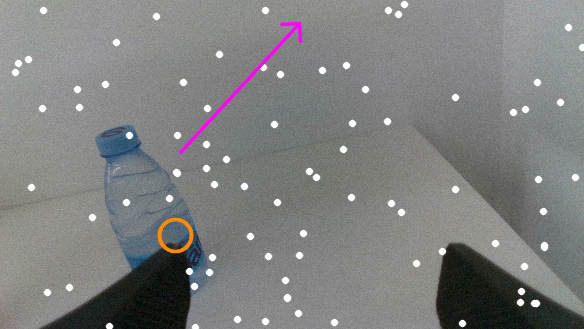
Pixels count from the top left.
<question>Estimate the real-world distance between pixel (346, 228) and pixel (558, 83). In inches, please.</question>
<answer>12.6</answer>
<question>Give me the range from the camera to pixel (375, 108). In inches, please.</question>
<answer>24.7</answer>
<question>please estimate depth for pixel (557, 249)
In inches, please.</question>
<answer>22.3</answer>
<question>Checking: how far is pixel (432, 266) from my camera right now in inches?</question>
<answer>13.8</answer>
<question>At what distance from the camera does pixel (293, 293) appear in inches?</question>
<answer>13.9</answer>
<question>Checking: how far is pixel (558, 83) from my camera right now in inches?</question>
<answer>19.6</answer>
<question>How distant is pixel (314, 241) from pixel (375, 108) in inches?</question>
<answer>11.4</answer>
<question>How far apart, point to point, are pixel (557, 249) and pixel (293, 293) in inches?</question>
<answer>16.6</answer>
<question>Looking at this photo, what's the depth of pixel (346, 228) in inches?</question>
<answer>16.8</answer>
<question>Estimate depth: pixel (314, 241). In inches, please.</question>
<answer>16.3</answer>
